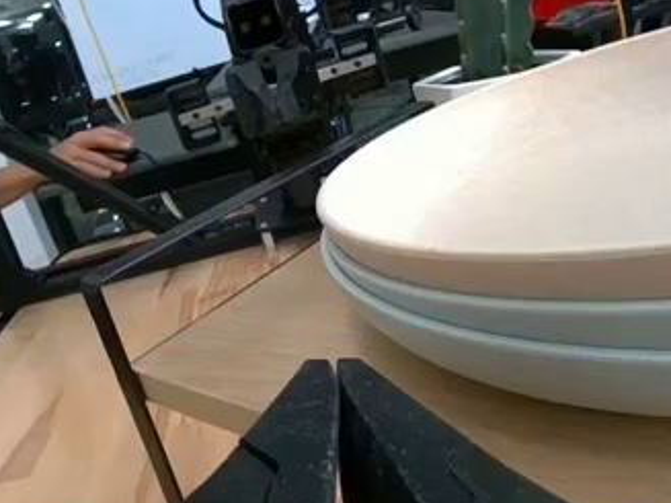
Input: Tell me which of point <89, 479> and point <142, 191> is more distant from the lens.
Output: point <142, 191>
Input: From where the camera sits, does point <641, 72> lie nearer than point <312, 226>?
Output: yes
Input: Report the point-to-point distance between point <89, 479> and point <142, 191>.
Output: 78 centimetres
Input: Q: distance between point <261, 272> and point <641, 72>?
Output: 48 centimetres
